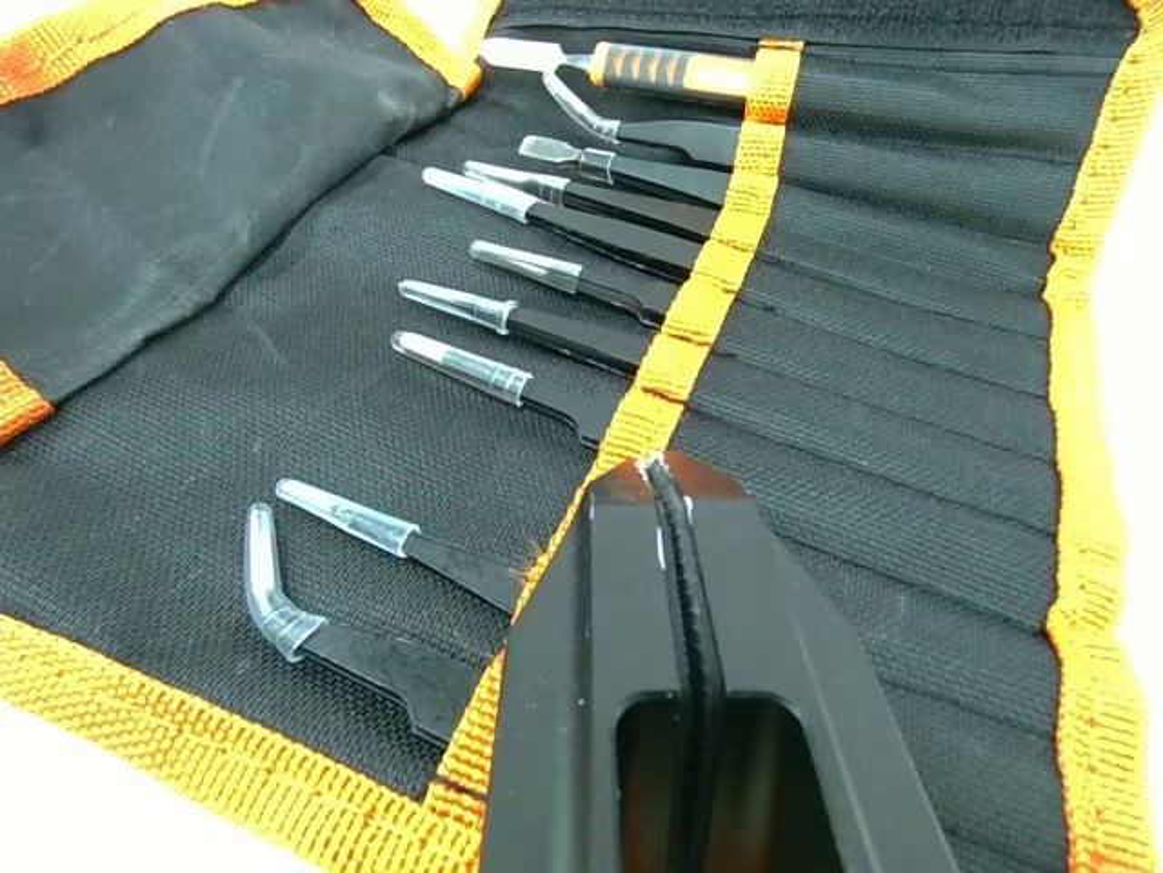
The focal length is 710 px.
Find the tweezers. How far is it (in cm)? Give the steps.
Location: (680, 219)
Edge pixels: (465, 165), (711, 227)
Size in pixels = √((711 - 465)² + (227 - 165)²) = 254 px
Real size ≈ 5.7 cm
Distance from the camera = focal length × real size / size in pixels = 710 × 5.7 / 254 = 15.9 cm
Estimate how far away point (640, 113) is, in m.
0.167
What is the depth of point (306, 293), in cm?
13.5
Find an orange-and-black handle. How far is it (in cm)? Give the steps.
Location: (680, 73)
Edge pixels: (591, 63), (748, 82)
Size in pixels = √((748 - 591)² + (82 - 63)²) = 158 px
Real size ≈ 3.8 cm
Distance from the camera = focal length × real size / size in pixels = 710 × 3.8 / 158 = 17.1 cm
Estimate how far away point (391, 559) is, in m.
0.101
